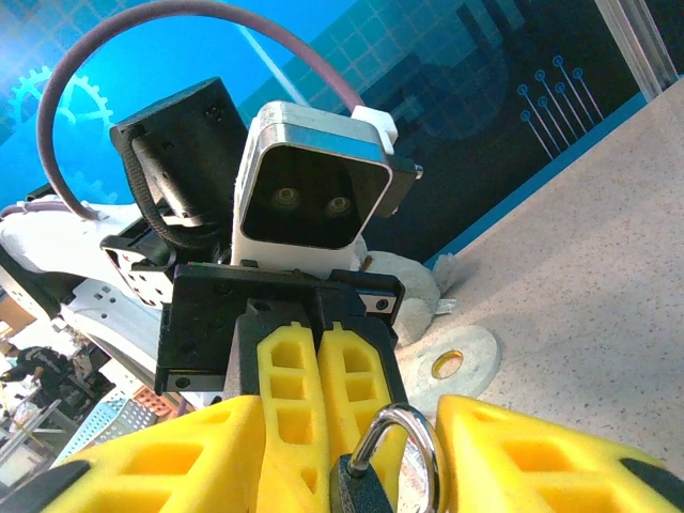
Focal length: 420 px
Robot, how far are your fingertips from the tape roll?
41.2 cm.
